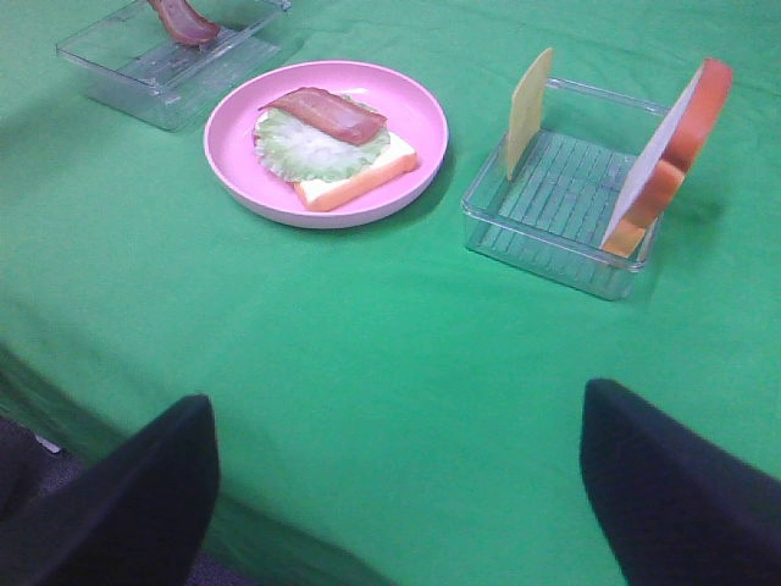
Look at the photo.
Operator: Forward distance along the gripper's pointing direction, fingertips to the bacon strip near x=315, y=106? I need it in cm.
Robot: ~43.6 centimeters
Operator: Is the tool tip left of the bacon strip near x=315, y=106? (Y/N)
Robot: N
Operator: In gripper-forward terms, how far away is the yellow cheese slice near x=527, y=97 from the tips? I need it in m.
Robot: ~0.418 meters
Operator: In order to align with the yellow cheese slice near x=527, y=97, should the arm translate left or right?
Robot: Right
